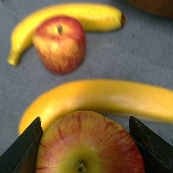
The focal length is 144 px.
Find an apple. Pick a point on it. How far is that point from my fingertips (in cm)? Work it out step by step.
Where the fingertips would meet: at (81, 118), depth ~ 10.2 cm
Apple: at (89, 144), depth ~ 7.5 cm
Ahead = object depth - fingertip depth = 7.5 - 10.2 = -2.7 cm
Right of the fingertips ~ 0.2 cm
Down from the fingertips ~ 0.8 cm
Distance = sqrt(ahead**2 + right**2 + down**2) = sqrt((-2.7)**2 + 0.2**2 + 0.8**2) = 2.8 cm
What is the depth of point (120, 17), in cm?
20.8
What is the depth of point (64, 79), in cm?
20.9
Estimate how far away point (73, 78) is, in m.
0.206
